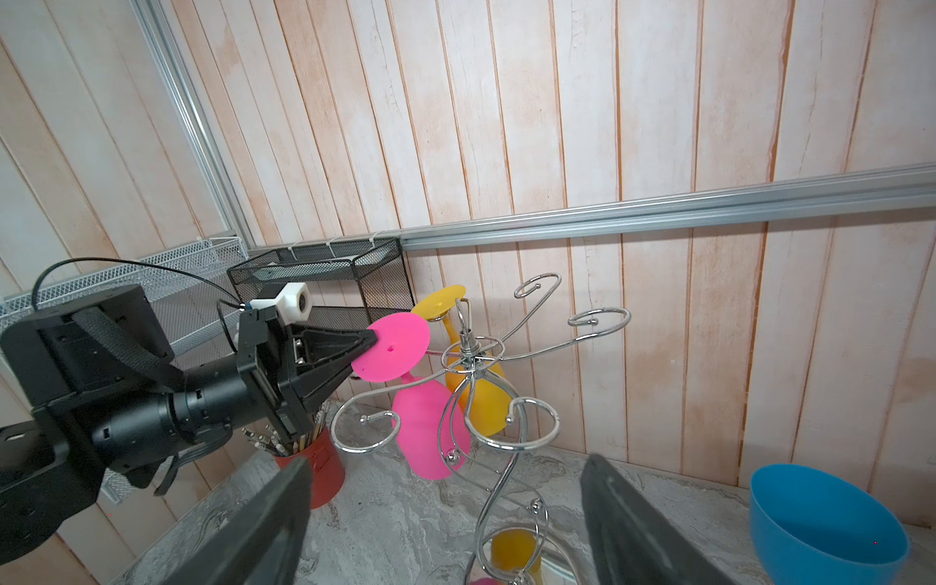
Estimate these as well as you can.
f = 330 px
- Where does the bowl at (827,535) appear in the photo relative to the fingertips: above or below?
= below
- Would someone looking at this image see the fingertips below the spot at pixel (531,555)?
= no
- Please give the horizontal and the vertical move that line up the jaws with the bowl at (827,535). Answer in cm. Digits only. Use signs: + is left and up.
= (-34.1, -22.6)
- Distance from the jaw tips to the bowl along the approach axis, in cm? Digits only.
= 10.2
